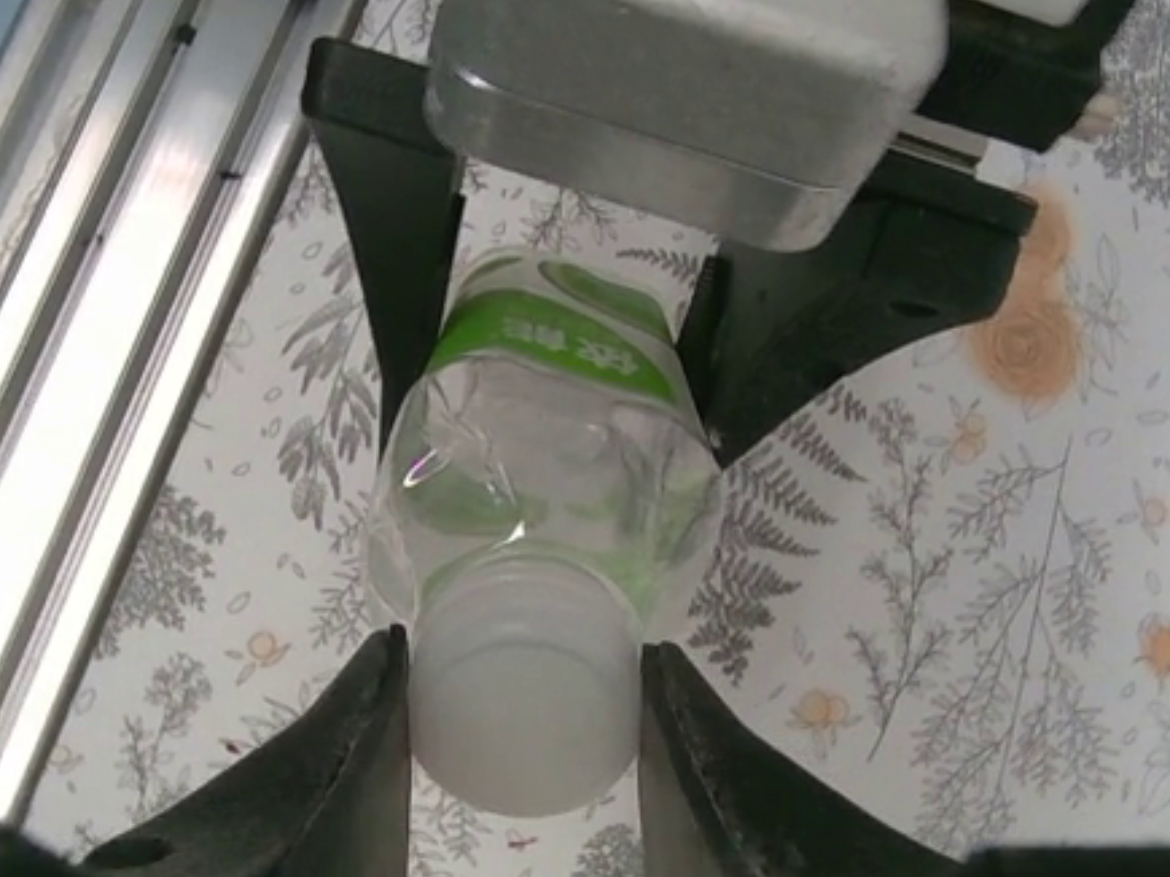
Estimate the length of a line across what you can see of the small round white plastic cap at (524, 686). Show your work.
Real span ≈ 3.5 cm
Opposite edges: (524, 558), (524, 816)
Apparent span = 816 - 558 = 258 px
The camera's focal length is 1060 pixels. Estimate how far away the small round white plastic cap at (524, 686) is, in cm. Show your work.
Depth = focal length × real span / apparent span = 1060 × 3.5 / 258 = 14.4 cm
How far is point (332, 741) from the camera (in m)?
0.103
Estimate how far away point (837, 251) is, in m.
0.163
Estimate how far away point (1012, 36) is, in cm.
8.8
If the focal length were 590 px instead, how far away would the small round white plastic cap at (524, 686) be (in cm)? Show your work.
Depth = focal length × real span / apparent span = 590 × 3.5 / 258 = 8.0 cm
